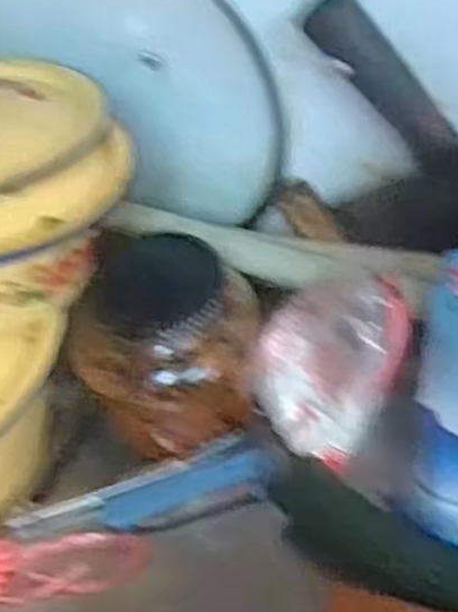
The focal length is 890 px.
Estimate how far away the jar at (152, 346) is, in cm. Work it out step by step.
Edge pixels: (164, 232), (164, 459)
True size: about 14.6 cm
Size in pixels = 459 - 232 = 227 px
Depth = focal length * true size / size in pixels = 890 * 14.6 / 227 = 57.2 cm
